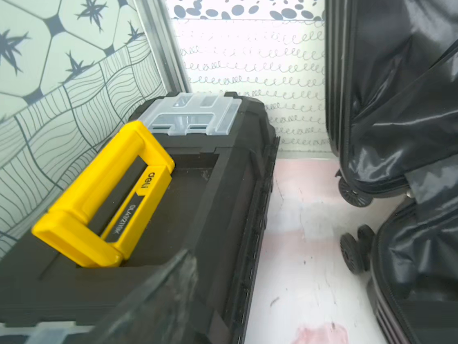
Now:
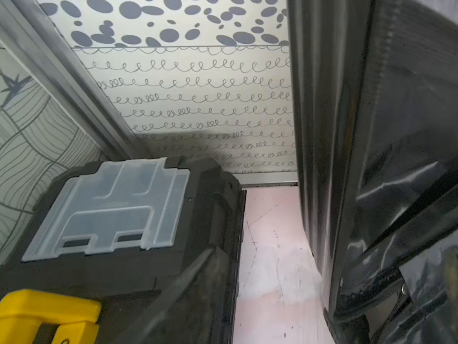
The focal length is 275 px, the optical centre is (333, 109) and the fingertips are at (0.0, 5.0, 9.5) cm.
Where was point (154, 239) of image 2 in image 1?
[215, 129]
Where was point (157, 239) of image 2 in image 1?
[218, 129]
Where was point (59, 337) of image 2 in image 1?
[148, 170]
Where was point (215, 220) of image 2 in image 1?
[259, 131]
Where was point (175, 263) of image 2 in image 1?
[230, 142]
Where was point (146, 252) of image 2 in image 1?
[209, 136]
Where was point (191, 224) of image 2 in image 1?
[241, 126]
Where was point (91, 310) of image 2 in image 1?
[169, 161]
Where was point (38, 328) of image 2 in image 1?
[137, 156]
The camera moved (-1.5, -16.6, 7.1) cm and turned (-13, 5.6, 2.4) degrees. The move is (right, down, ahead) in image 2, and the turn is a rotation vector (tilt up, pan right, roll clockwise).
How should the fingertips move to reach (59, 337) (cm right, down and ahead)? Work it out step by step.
Match in image 1: (148, 170)
Lens distortion: small
With the camera's turn undone = (148, 170) rotated by (13, -5.6, -2.4) degrees = (114, 117)
Parallax in y = 117 - 337 = -220 px
Pixels from centre = 117 - 109 = 8 px
Depth = (focal length × move down - pixels from centre × move ahead) / parallax = (275 × (-16.6) - 8 × 7.1) / (-220) = (-4565 - 56.8) / (-220) = -4621.8 / (-220) = 21.0 cm
Right of the camera ≈ -21.1 cm
Down from the camera ≈ 16.4 cm
From the fingertips = (right, down, depth) - fingertips = (-21.1, 16.4, 21.0) - (0.0, 5.0, 9.5) = (-21.1, 11.4, 11.5) cm
Between the fingers? no
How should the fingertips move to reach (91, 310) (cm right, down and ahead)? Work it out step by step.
Match in image 1: (169, 161)
Lens distortion: small
With the camera's turn undone = (169, 161) rotated by (13, -5.6, -2.4) degrees = (135, 107)
Parallax in y = 107 - 310 = -203 px
Pixels from centre = 107 - 109 = -2 px
Depth = (focal length × move down - pixels from centre × move ahead) / parallax = (275 × (-16.6) - (-2) × 7.1) / (-203) = (-4565 - (-14.2)) / (-203) = -4550.8 / (-203) = 22.4 cm
Right of the camera ≈ -19.8 cm
Down from the camera ≈ 15.3 cm
From the fingertips = (right, down, depth) - fingertips = (-19.8, 15.3, 22.4) - (0.0, 5.0, 9.5) = (-19.8, 10.3, 12.9) cm
Between the fingers? no
